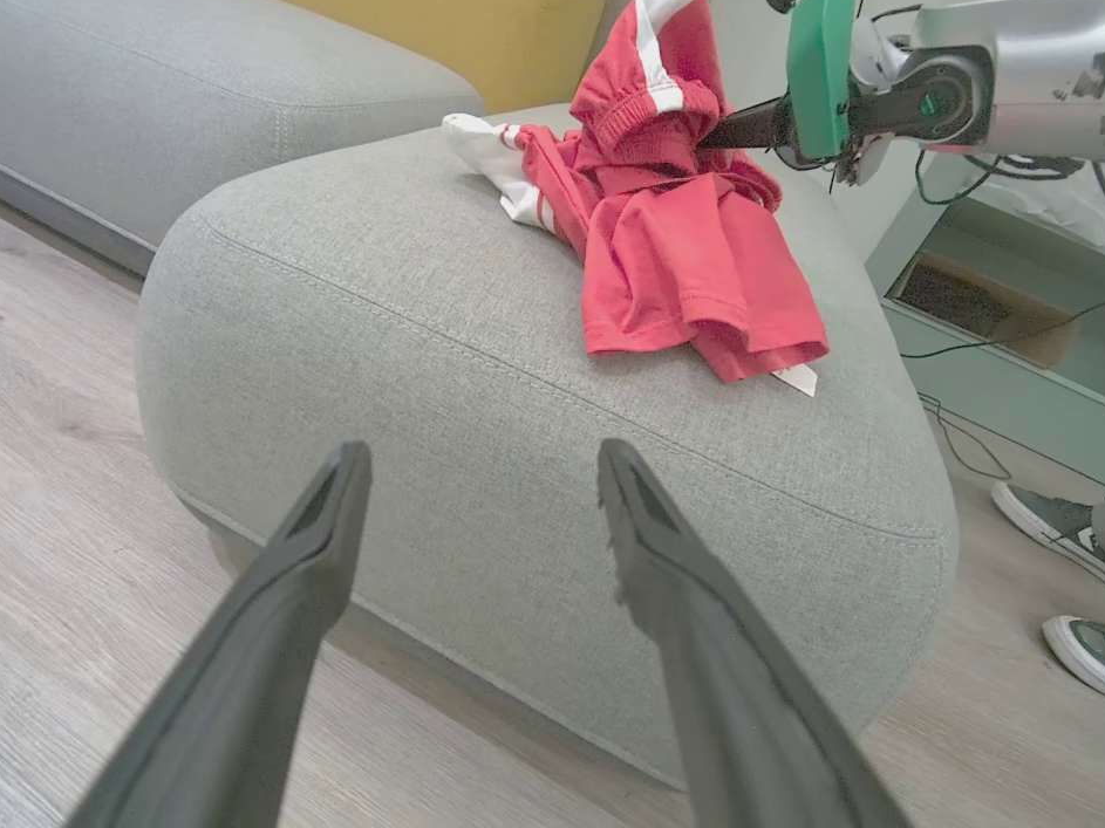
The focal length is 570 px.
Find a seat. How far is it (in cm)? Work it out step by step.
Pixel: (479, 337)
Edges: (218, 190), (945, 602)
Span in pixels = sqrt((945 - 218)^2 + (602 - 190)^2) = 836 px
Actual span ≈ 51.2 cm
Depth = focal length * actual span / span in pixels = 570 * 51.2 / 836 = 34.9 cm
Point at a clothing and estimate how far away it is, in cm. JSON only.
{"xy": [679, 255], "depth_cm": 30.9}
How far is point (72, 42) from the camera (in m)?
0.672
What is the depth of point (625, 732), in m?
0.369
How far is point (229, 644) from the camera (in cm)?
6.9
